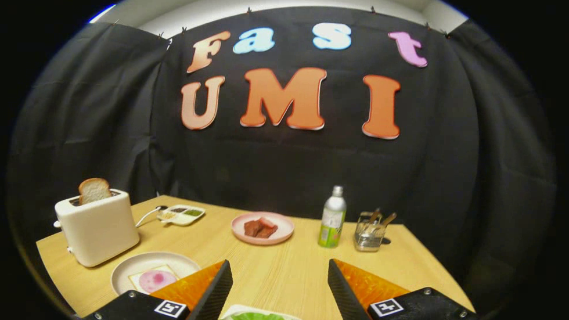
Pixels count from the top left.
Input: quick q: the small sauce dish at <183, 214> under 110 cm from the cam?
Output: yes
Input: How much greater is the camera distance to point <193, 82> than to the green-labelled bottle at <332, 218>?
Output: 49.9 cm
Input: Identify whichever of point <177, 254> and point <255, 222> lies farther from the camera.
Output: point <255, 222>
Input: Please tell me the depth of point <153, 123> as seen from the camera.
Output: 101.8 cm
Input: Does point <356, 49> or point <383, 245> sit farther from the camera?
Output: point <356, 49>
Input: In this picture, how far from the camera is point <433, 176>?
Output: 63.7 cm
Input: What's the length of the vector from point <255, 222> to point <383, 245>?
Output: 39.1 cm
